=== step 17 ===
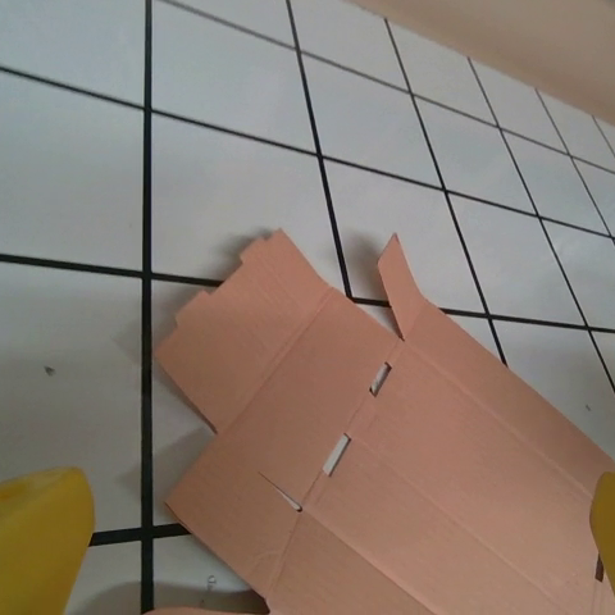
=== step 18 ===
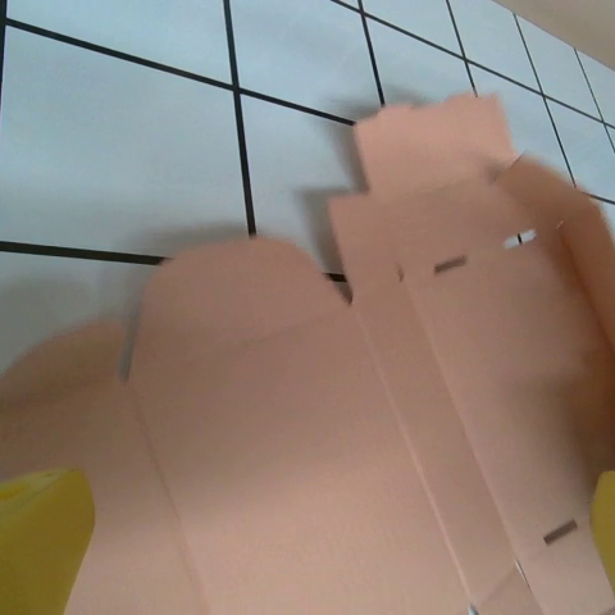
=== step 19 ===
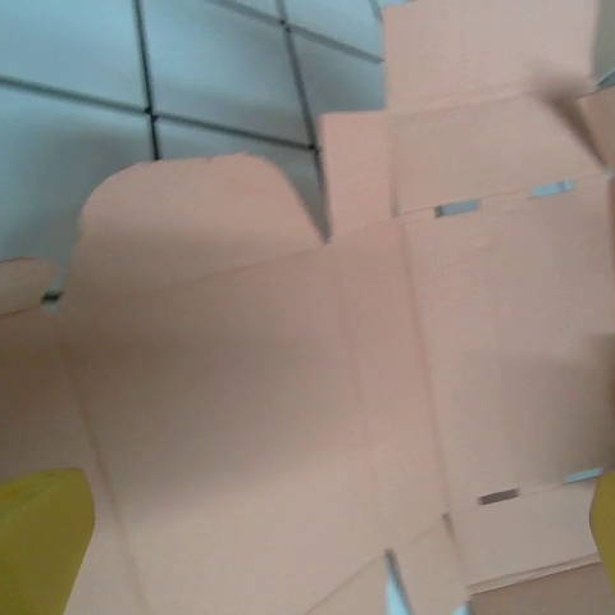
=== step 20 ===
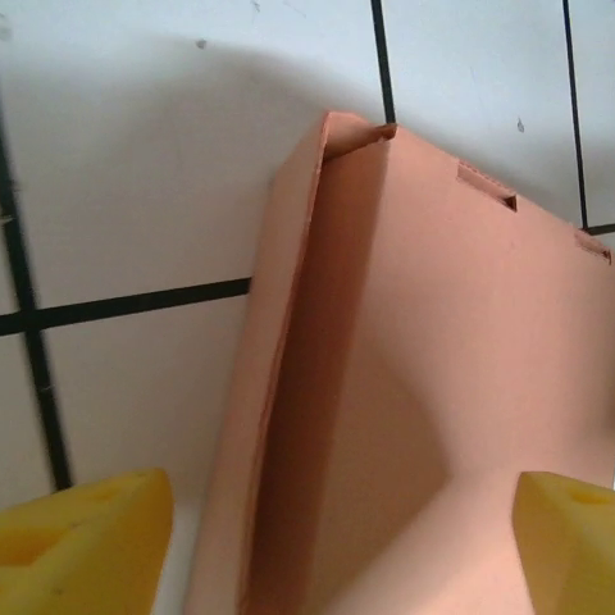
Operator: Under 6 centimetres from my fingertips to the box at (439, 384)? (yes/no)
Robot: yes
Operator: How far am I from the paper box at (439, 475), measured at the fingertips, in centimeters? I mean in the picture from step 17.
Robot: 15.1
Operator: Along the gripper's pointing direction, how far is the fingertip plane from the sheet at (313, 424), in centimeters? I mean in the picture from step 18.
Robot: 9.6
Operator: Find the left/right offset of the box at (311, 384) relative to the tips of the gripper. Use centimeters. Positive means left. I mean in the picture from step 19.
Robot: +1.1
